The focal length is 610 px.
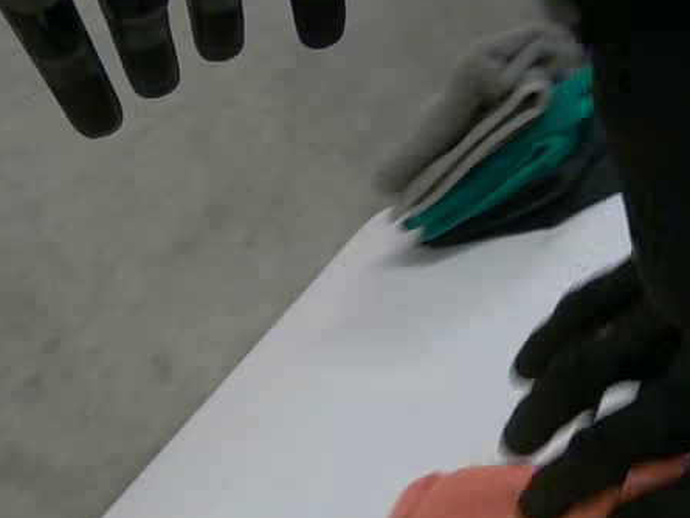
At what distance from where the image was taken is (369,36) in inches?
42.16

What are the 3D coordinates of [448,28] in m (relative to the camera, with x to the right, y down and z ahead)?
(0.210, -0.467, 1.245)

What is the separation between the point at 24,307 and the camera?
612mm

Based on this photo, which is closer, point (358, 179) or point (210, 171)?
point (210, 171)

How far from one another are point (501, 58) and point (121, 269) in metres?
0.461

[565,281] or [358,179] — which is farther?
[358,179]

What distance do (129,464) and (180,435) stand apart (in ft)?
0.203

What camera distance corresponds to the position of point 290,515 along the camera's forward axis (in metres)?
0.432

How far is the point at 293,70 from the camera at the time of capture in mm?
934

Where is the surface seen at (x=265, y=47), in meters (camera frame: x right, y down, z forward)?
(-0.117, -0.313, 0.903)

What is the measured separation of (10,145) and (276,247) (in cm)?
35.1

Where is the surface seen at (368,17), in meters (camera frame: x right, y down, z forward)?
(0.040, -0.424, 1.077)

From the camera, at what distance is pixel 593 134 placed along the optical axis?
575mm

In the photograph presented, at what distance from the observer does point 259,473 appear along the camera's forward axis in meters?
0.507

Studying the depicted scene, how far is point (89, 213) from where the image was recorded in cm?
67.6

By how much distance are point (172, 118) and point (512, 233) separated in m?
0.445

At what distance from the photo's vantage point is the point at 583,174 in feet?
1.838

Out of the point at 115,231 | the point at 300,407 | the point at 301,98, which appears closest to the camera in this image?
the point at 300,407

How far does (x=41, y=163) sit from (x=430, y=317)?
1.458ft

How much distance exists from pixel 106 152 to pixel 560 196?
0.501 m

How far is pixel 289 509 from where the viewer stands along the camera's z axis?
441mm

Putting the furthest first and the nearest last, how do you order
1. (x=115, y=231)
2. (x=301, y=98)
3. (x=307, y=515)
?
(x=301, y=98)
(x=115, y=231)
(x=307, y=515)

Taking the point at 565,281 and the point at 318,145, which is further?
the point at 318,145
